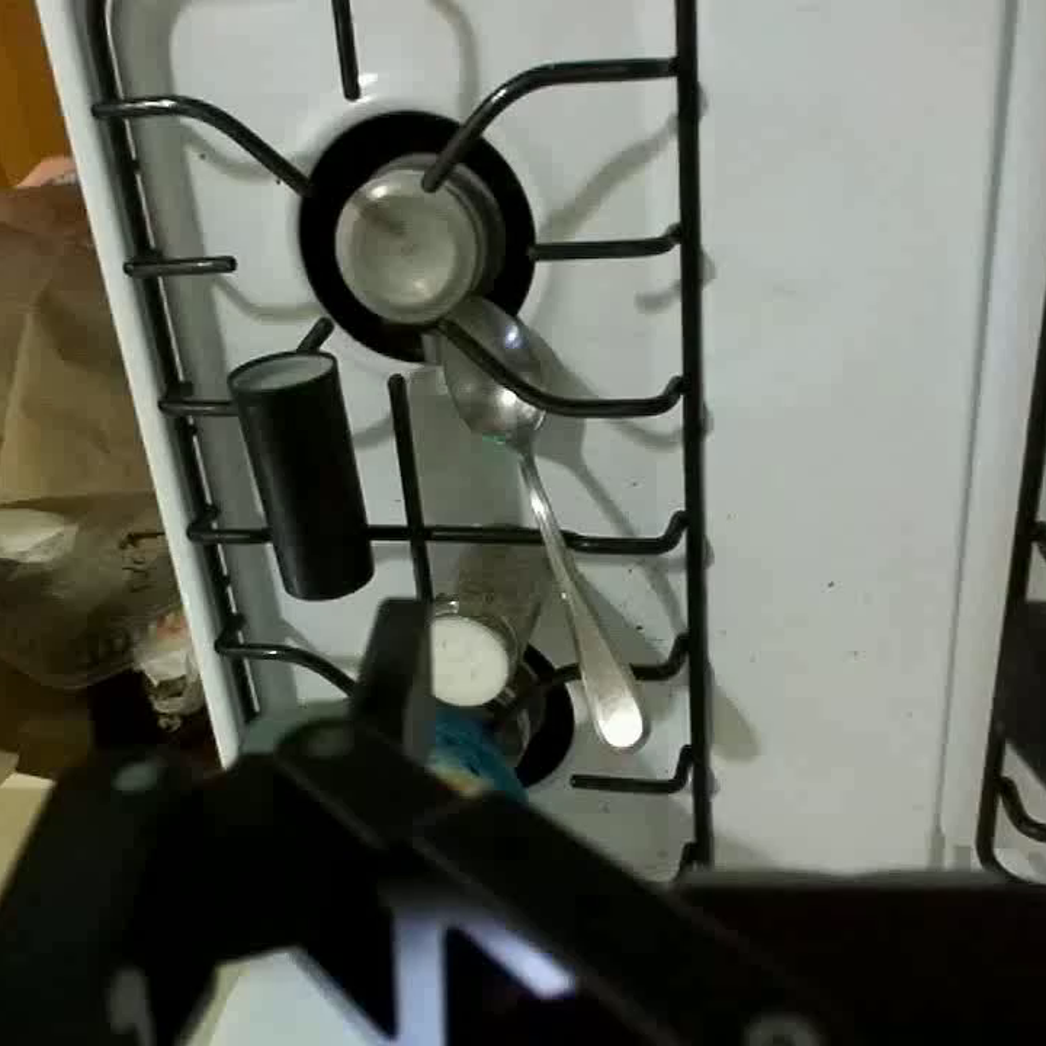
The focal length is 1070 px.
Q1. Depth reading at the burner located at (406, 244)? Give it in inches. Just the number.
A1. 16.8

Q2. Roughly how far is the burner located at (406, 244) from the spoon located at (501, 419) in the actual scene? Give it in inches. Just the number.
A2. 3.1

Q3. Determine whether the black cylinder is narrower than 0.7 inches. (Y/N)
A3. N

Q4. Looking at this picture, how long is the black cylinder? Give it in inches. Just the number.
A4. 3.9

